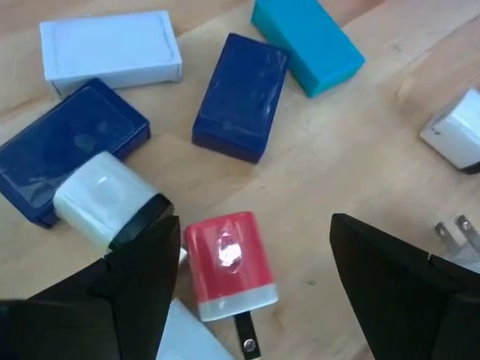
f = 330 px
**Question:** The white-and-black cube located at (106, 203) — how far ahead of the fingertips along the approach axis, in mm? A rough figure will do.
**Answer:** 9 mm

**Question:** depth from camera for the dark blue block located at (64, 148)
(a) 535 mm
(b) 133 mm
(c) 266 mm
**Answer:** b

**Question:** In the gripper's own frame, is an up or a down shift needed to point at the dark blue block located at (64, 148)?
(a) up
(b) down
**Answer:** a

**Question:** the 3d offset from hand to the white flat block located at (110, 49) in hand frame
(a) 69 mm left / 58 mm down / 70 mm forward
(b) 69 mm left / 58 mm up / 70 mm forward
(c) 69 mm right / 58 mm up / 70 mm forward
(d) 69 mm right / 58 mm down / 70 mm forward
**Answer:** b

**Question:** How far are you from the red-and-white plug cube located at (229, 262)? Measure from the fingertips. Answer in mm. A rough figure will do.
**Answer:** 20 mm

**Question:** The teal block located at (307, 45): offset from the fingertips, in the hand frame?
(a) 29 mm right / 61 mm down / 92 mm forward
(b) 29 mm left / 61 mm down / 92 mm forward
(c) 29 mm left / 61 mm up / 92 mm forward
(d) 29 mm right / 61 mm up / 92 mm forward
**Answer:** d

